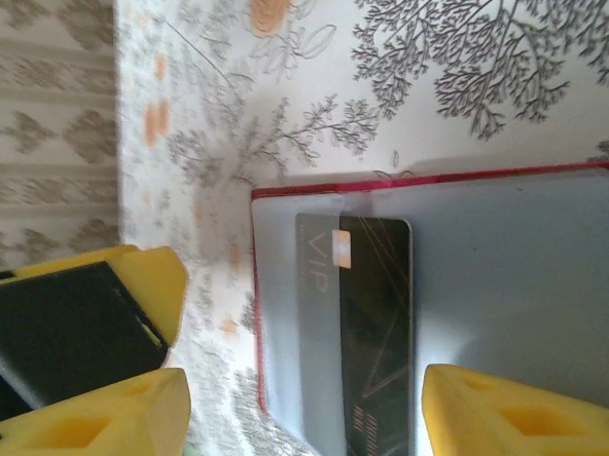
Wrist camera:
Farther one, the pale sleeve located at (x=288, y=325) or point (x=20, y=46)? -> Point (x=20, y=46).
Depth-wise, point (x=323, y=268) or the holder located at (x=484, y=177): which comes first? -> The holder located at (x=484, y=177).
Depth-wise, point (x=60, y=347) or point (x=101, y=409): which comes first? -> Point (x=101, y=409).
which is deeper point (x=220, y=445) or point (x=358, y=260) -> Point (x=220, y=445).
